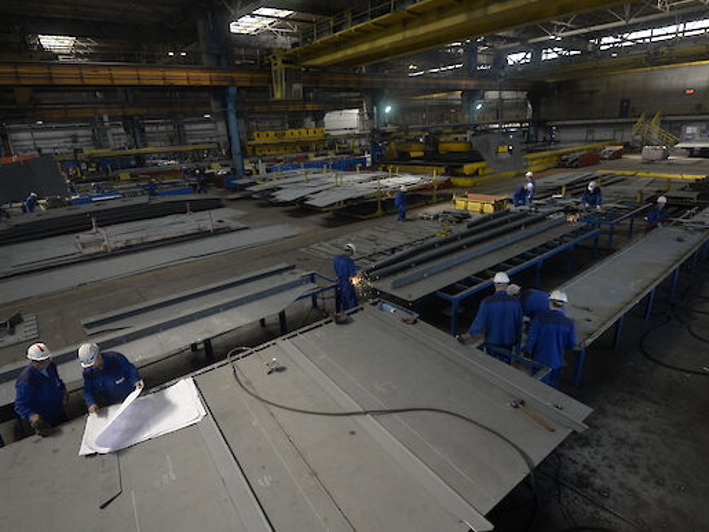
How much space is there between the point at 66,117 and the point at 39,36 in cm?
480

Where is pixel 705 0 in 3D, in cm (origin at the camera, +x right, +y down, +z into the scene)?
(1858, -1406, 2166)

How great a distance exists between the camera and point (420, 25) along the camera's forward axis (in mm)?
12550

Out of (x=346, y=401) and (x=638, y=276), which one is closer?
(x=346, y=401)

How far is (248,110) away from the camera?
23942 mm

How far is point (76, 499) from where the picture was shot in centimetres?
196

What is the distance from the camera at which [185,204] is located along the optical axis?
46.6 feet

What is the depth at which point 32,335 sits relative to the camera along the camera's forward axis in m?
6.17

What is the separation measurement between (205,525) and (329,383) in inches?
44.5

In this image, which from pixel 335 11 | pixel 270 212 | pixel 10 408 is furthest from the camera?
pixel 335 11

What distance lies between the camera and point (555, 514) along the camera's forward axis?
3.28 metres

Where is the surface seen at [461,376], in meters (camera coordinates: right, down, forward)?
(0.75, 0.78, 2.82)

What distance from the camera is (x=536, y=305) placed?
445 cm

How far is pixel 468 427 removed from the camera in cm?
234

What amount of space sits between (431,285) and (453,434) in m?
3.64

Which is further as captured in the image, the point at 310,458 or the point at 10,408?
the point at 10,408

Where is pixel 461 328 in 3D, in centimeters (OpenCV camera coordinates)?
(169, 99, 631)

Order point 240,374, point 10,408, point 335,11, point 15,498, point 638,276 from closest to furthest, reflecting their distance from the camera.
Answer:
point 15,498
point 240,374
point 10,408
point 638,276
point 335,11

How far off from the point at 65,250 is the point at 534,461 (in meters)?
11.9

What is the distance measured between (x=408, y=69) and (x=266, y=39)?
53.6 feet

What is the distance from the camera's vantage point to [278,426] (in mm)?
2378

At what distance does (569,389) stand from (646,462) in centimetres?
114
